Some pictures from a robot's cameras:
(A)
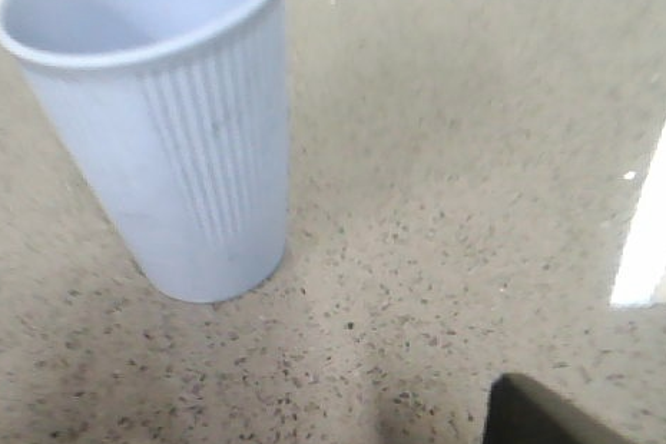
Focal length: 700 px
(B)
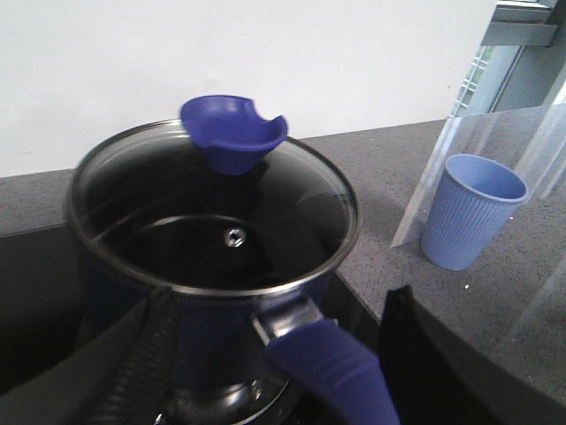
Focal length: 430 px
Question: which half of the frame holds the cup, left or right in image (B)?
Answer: Right

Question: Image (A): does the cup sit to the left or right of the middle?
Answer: Left

